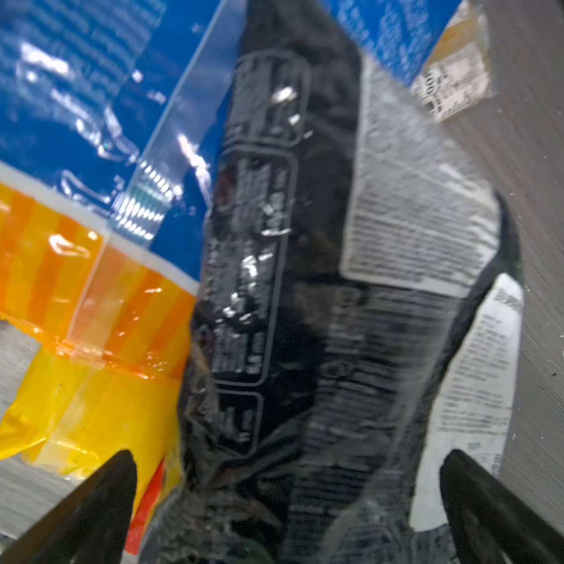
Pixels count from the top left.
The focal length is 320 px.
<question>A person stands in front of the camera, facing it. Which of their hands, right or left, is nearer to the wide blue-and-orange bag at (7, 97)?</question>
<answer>right</answer>
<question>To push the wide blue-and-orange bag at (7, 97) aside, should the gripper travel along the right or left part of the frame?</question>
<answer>left</answer>
